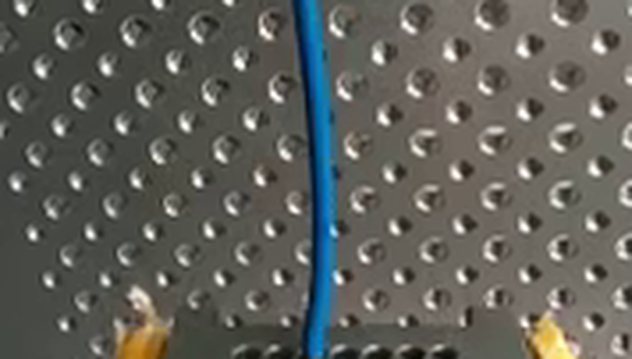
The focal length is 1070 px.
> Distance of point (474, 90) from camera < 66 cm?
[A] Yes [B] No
[A] Yes
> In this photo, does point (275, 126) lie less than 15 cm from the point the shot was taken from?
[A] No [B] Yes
[A] No
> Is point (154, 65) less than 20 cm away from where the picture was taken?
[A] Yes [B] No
[B] No
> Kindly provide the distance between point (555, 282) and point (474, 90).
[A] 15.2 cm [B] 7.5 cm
[B] 7.5 cm
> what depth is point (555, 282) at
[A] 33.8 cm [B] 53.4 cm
[A] 33.8 cm
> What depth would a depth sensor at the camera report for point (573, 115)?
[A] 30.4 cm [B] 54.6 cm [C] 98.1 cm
[A] 30.4 cm
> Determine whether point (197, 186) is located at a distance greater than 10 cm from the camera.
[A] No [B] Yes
[B] Yes
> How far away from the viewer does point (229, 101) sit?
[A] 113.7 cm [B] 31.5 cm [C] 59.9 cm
[B] 31.5 cm
